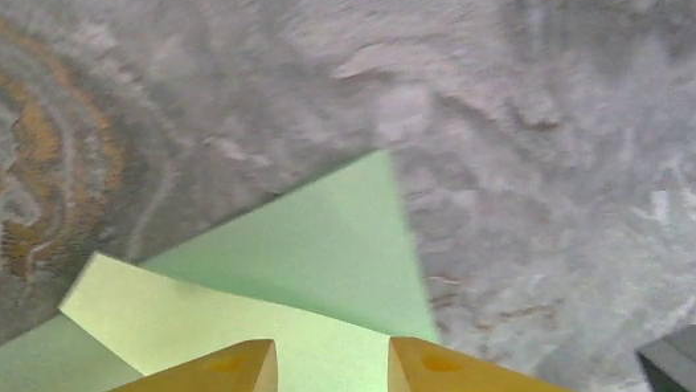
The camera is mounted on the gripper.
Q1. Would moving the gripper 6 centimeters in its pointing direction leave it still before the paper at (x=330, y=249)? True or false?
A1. false

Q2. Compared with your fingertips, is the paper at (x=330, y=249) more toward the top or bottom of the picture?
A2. top

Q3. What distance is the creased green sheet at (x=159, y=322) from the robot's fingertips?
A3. 4 centimeters

